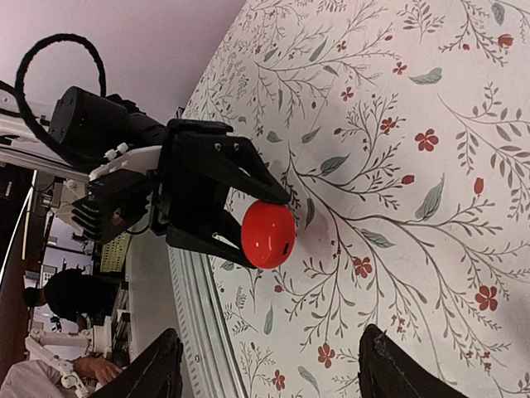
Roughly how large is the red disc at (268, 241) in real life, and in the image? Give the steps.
True size ≈ 4.3 cm
Opposite edges: (268, 203), (268, 268)
Apparent size = 268 − 203 = 65 px
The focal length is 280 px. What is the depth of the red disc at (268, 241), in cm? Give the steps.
Depth = focal length × true size ÷ apparent size = 280 × 4.3 ÷ 65 = 18.5 cm
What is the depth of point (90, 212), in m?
0.137
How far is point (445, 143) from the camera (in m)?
0.151
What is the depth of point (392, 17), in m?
0.199
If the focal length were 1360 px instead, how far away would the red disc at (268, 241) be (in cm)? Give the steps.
Depth = focal length × true size ÷ apparent size = 1360 × 4.3 ÷ 65 = 90.0 cm
